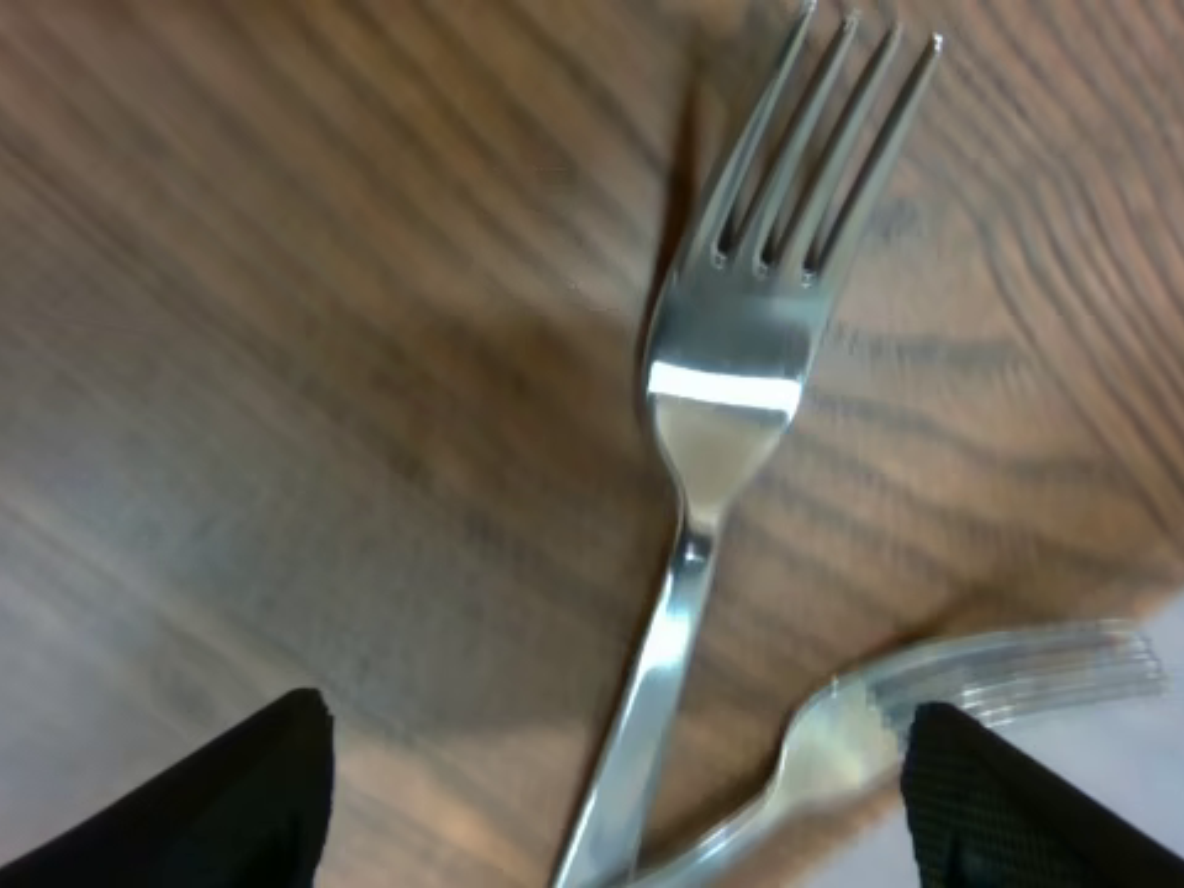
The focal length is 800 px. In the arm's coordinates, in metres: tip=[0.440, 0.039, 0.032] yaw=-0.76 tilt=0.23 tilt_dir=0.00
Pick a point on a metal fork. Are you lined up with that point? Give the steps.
Metal fork: pixel (723, 398)
Where the gripper would land: (578, 580)
Offset right in the picture ~ 0.023 m
Offset up in the picture ~ 0.030 m
Picture right, in the arm's axes = (cos(yaw), sin(yaw)) = (cos(-0.76), sin(-0.76)) = (0.725, -0.689)
Picture up, in the arm's axes = (-sin(yaw), cos(yaw)) = (0.689, 0.725)
Move = offset right * picture right + offset up * picture up = 0.023 * (0.725, -0.689) + 0.030 * (0.689, 0.725) = (0.037, 0.006) m
New position = tip + move = (0.440, 0.039) + (0.037, 0.006) = (0.477, 0.045) m
Distance to move = sqrt(0.037**2 + 0.006**2) = 0.037 m
Lined up (within 0.02 m)? 0.037 >= 0.02, so no
